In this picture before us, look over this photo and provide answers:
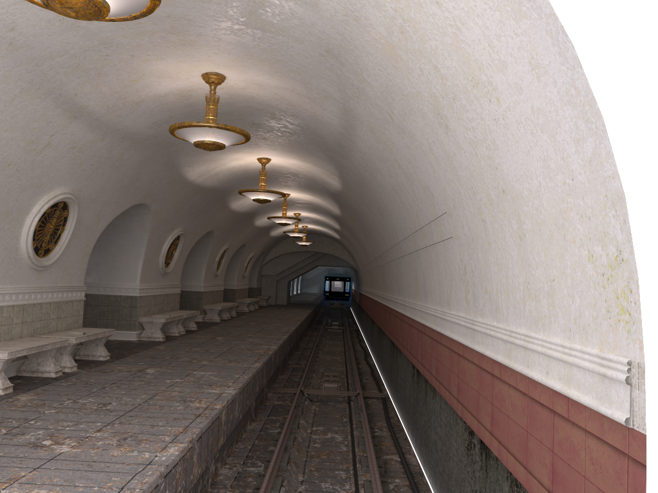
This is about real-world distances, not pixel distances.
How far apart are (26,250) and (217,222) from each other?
364 inches

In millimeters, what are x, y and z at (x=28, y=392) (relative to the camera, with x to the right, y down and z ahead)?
(-3589, 1746, 6807)

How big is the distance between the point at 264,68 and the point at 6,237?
4.02 meters

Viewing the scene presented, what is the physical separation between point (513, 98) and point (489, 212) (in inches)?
46.6

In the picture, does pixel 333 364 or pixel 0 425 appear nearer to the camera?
pixel 0 425

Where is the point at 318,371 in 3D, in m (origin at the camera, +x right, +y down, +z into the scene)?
(-0.30, 3.58, 16.23)

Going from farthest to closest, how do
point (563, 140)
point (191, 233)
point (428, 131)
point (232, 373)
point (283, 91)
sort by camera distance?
1. point (191, 233)
2. point (232, 373)
3. point (283, 91)
4. point (428, 131)
5. point (563, 140)

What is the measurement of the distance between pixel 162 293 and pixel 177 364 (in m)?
5.16

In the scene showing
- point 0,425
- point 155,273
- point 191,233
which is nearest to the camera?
point 0,425

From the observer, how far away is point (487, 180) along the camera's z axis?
3.87m

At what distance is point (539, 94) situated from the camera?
267cm

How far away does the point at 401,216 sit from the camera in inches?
327

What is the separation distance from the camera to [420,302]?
8061 mm

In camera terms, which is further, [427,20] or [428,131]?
[428,131]

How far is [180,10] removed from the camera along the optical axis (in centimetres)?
546

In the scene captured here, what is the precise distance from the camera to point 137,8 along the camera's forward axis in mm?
3736

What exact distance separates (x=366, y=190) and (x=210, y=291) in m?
11.0

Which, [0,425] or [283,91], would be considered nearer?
[0,425]

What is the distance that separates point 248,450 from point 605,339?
677cm

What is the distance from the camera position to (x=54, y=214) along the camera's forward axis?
8269 mm

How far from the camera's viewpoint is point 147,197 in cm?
1111

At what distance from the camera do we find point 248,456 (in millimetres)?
8031

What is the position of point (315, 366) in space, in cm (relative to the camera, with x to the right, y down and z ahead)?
(-39, 352, 1675)
